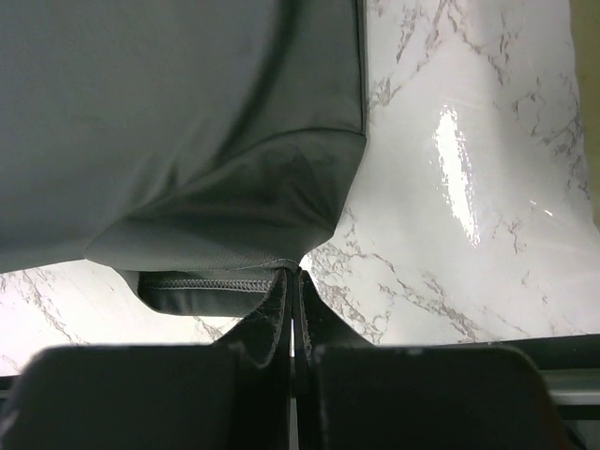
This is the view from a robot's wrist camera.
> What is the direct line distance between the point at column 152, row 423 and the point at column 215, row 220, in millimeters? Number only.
195
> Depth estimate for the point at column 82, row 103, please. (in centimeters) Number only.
25.0
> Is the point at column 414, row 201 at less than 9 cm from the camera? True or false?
false
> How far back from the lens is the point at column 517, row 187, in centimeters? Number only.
19.3
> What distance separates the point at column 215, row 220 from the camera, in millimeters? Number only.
221
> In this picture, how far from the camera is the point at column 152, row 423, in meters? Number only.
0.030
